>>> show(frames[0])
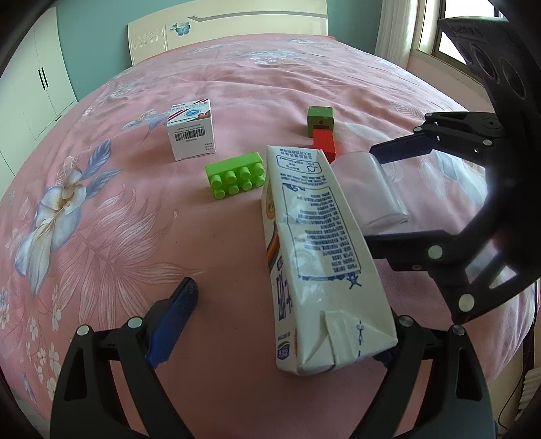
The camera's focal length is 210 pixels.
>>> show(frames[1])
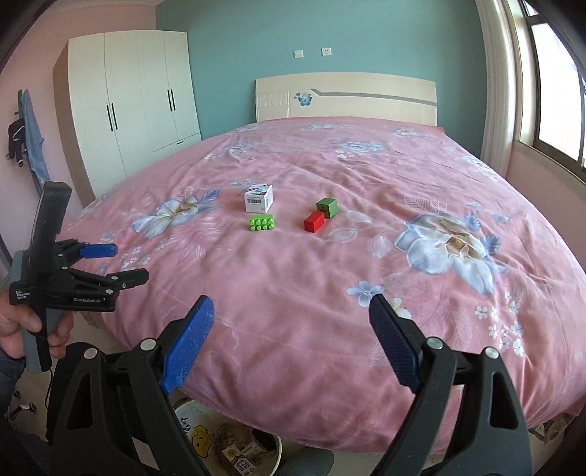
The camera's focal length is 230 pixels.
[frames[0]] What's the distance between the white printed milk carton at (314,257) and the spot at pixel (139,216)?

5.9 inches

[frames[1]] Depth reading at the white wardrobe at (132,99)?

56.3 inches

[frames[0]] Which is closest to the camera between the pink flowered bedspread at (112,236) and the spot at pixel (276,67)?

the pink flowered bedspread at (112,236)

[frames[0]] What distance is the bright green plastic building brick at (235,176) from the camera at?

5.9 inches

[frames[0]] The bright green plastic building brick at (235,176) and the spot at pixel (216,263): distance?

2.6 inches

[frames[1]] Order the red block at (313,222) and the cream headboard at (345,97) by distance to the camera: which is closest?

the red block

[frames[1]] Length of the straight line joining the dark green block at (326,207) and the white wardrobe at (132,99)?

89.5 inches

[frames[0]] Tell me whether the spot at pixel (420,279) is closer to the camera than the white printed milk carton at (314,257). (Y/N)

N

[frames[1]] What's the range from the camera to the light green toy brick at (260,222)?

15.7 inches

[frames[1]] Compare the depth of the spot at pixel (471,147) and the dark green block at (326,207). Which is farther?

the spot at pixel (471,147)

